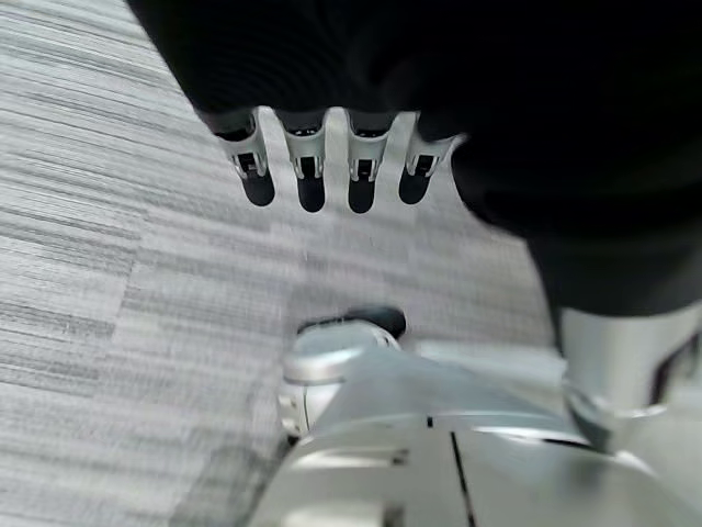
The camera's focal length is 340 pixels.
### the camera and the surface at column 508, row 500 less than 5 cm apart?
no

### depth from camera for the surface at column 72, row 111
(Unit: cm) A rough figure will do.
About 56 cm.

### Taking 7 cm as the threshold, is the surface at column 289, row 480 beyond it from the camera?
yes

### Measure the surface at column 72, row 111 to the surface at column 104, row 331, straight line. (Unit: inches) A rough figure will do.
Roughly 14 in.

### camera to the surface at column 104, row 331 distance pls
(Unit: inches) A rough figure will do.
Approximately 20 in.

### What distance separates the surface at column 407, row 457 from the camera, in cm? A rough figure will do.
About 11 cm.

